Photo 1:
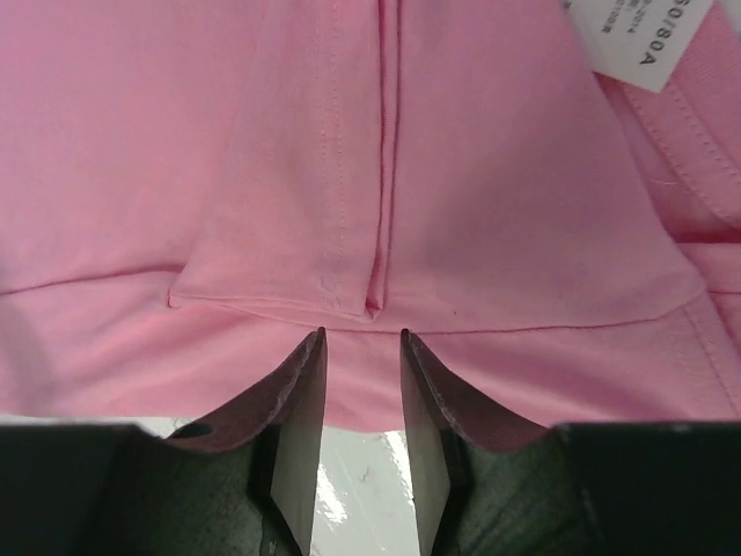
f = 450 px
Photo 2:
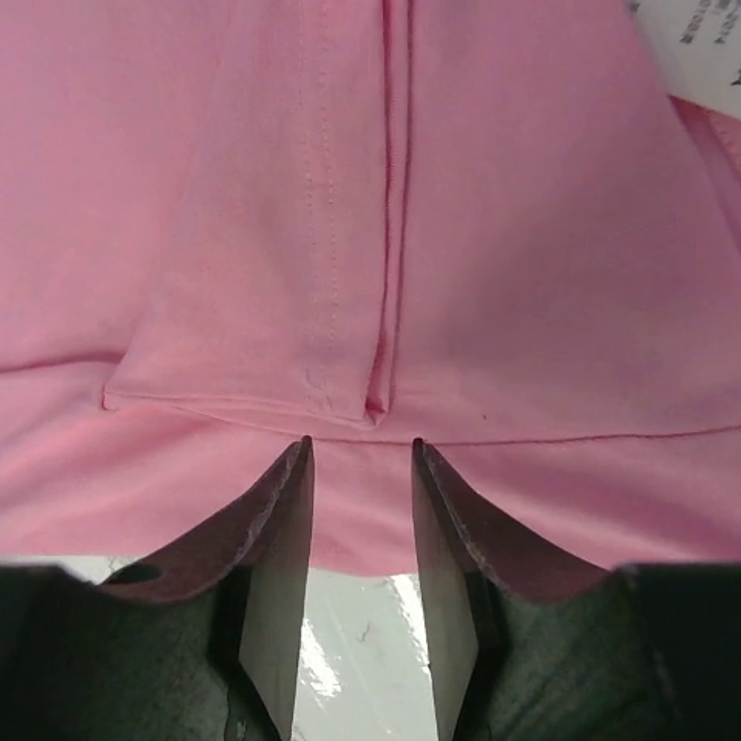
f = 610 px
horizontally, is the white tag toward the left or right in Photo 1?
right
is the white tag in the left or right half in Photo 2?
right
